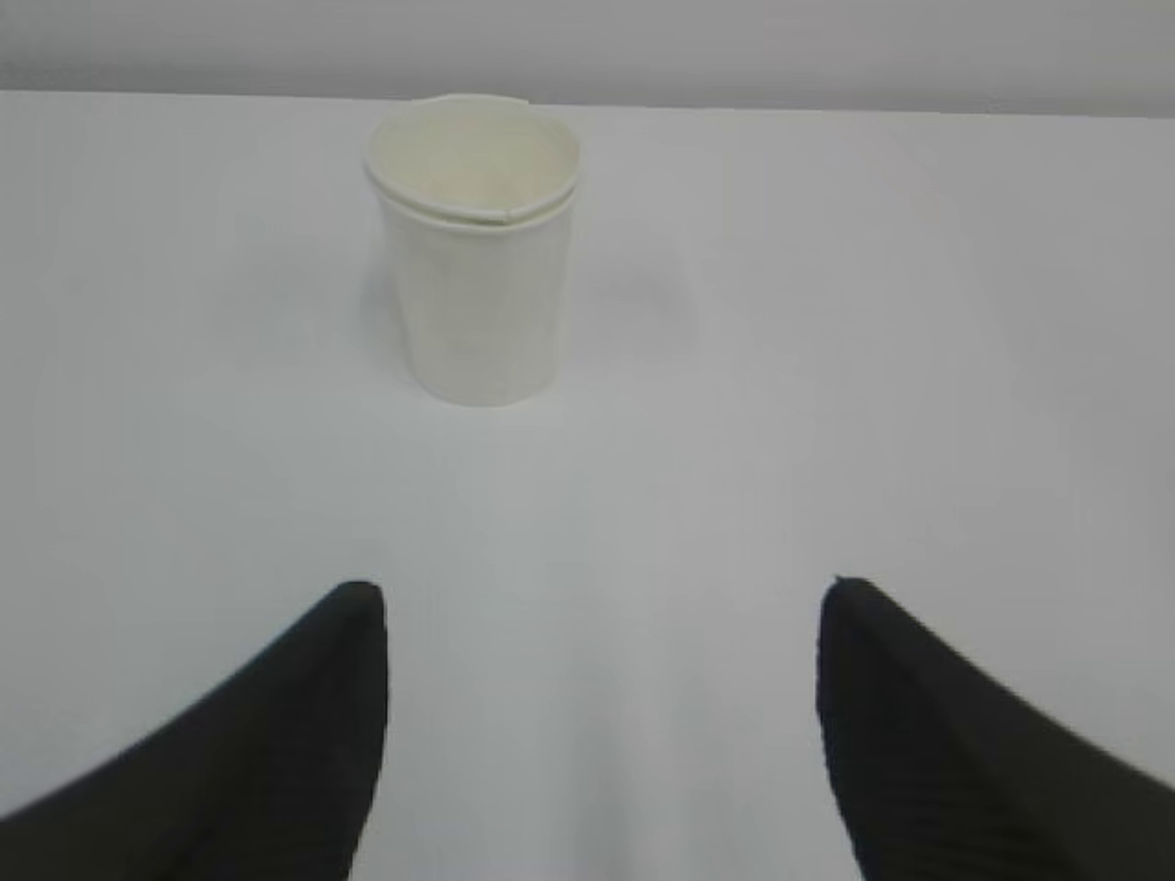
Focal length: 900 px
width of the upright paper cup?
[a] 5.5 cm
[b] 3.4 cm
Answer: a
How far does the upright paper cup extend at its longest?
[a] 10.5 cm
[b] 5.6 cm
Answer: a
Camera distance of the upright paper cup?
[a] 26.6 cm
[b] 16.4 cm
Answer: a
